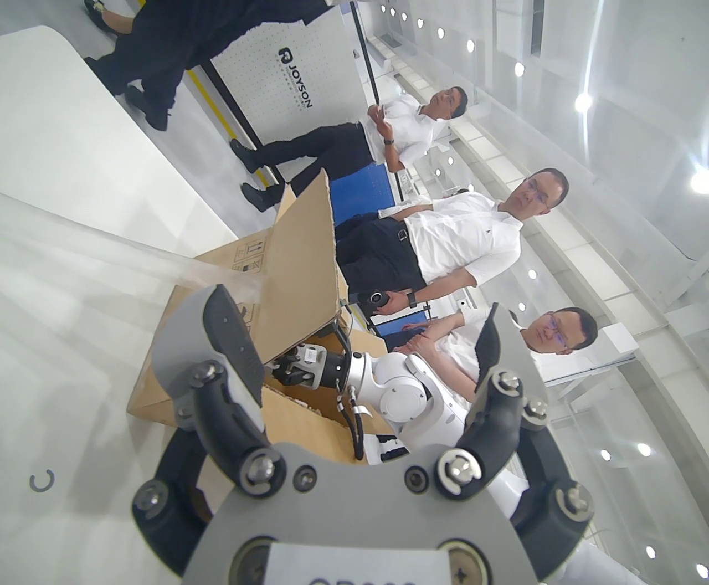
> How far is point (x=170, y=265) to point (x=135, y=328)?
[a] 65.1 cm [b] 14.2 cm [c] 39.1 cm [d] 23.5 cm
b
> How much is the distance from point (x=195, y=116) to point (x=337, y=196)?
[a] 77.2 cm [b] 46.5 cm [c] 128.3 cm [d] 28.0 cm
c
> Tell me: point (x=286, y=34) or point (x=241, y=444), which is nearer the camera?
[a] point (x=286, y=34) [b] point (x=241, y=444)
b
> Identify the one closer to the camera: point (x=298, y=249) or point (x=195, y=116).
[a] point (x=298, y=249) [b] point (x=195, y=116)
a
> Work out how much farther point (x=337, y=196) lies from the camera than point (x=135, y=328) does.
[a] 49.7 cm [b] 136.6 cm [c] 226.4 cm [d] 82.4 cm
c
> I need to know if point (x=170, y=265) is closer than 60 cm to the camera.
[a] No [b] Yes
b
